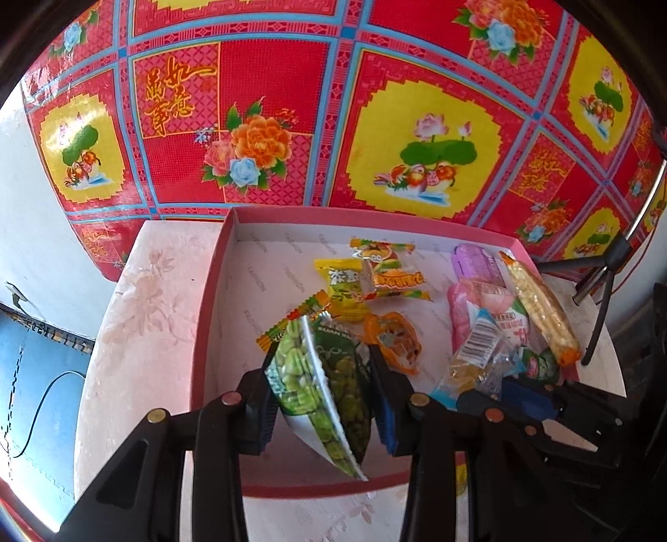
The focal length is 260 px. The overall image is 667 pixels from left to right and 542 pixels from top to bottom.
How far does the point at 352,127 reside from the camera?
14.0cm

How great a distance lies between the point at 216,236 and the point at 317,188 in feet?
0.286

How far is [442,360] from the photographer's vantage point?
0.504 feet

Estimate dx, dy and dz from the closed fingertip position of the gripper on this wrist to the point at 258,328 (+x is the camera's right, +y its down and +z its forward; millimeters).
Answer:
(-38, -8, 17)

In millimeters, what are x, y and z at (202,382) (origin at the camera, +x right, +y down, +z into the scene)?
(-56, 47, 104)

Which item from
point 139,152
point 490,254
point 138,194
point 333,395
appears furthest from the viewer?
point 490,254

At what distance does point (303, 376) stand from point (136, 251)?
0.598 ft

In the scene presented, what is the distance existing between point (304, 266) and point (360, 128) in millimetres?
103

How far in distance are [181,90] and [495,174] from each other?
0.771 feet

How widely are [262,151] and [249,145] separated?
0.010 m

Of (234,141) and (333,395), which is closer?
(333,395)

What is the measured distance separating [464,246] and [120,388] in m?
0.285

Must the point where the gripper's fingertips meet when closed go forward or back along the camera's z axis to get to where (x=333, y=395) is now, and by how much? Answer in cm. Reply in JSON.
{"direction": "back", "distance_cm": 5.4}

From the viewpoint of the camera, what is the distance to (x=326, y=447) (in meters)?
0.071

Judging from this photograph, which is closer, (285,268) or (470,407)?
(470,407)

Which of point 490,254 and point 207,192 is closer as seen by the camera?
point 207,192

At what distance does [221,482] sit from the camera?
0.145 ft

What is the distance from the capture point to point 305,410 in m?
0.074

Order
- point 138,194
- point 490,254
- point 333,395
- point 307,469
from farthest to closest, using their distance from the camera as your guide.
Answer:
point 490,254, point 138,194, point 307,469, point 333,395

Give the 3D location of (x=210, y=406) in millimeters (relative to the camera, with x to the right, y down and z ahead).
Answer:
(-37, 40, 70)

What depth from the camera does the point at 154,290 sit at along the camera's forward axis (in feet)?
0.491

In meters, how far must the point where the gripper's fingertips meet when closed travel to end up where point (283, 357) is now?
0.051

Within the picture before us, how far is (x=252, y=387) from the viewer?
0.272 feet

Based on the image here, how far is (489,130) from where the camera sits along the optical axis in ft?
0.415

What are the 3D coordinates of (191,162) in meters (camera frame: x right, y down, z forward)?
(-0.096, -0.089, 0.154)

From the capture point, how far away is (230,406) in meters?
0.072

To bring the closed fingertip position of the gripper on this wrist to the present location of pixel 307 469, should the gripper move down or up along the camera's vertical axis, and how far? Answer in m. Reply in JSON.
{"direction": "down", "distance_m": 0.061}
